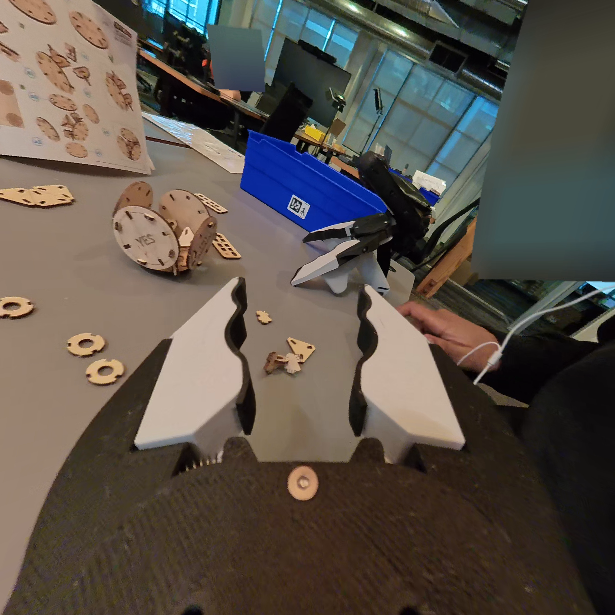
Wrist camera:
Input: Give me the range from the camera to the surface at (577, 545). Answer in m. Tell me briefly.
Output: About 0.145 metres from the camera.
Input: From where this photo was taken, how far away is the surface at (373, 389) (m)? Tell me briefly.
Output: Looks like 0.074 metres.
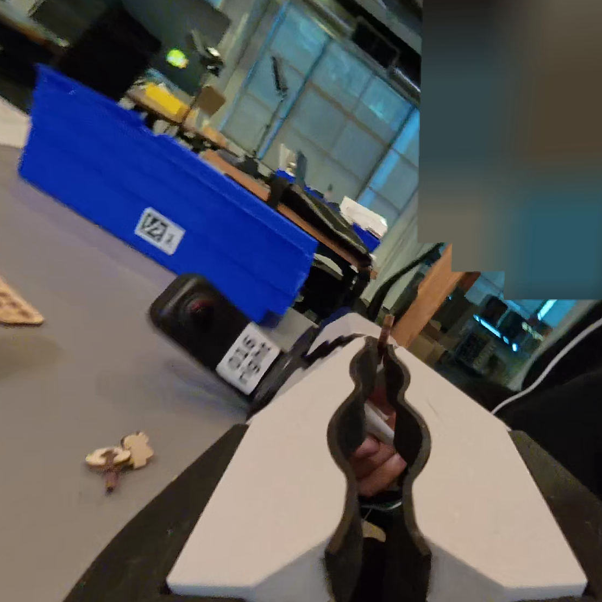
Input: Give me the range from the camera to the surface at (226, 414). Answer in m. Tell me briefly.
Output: About 0.311 metres from the camera.
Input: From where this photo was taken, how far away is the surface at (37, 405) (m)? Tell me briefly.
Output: Looks like 0.231 metres.
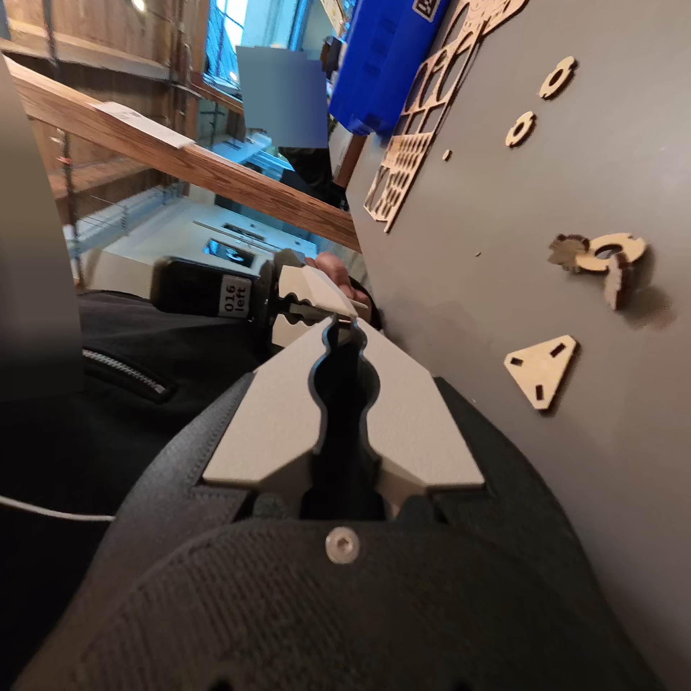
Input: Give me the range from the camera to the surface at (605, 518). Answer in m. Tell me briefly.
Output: About 0.086 metres from the camera.
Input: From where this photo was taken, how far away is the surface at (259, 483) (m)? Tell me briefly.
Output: Looks like 0.063 metres.
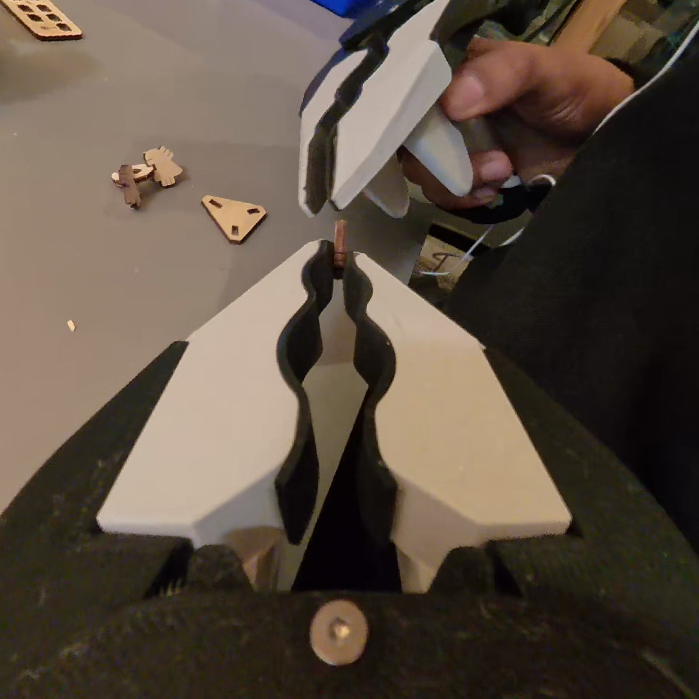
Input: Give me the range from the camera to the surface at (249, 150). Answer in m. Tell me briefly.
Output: About 0.256 metres from the camera.
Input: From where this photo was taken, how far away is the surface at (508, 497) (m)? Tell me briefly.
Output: Looks like 0.071 metres.
